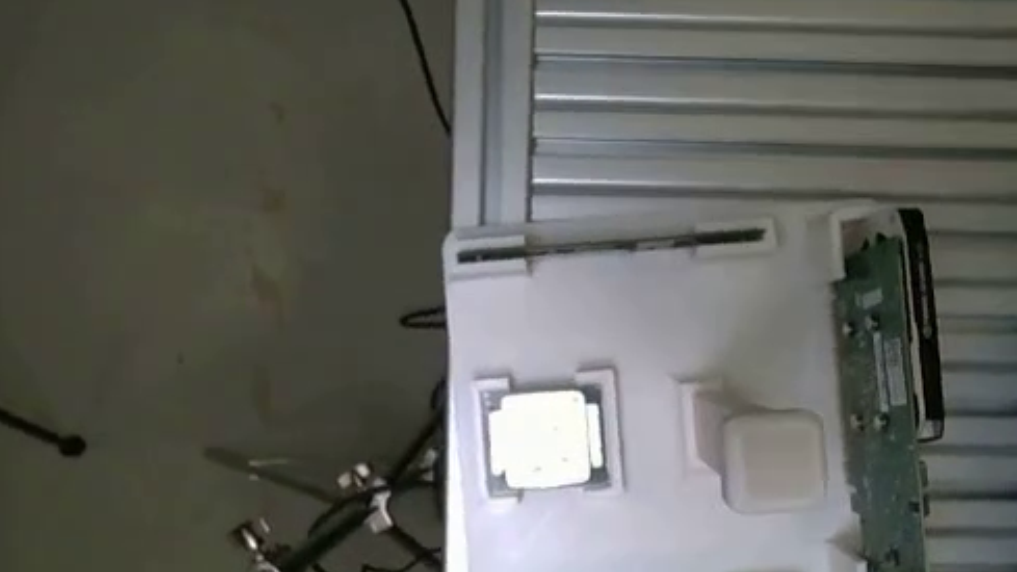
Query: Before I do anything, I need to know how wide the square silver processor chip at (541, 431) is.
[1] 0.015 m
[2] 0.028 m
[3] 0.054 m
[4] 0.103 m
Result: 3
